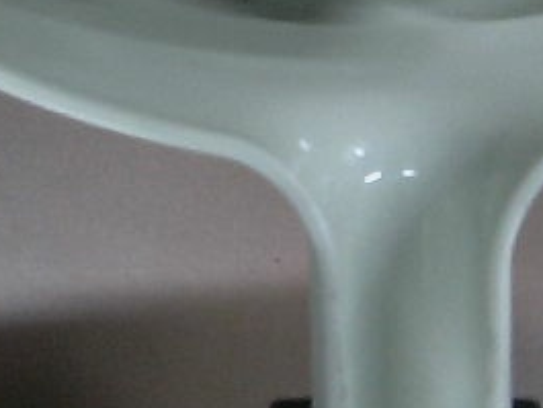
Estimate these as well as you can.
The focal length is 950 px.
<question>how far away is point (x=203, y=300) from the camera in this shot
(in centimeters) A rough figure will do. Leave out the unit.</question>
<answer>22</answer>
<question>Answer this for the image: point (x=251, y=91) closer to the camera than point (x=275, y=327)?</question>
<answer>Yes.</answer>
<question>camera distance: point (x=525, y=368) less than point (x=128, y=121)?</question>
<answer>No.</answer>
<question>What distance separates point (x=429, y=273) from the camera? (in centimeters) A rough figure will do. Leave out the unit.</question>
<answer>15</answer>
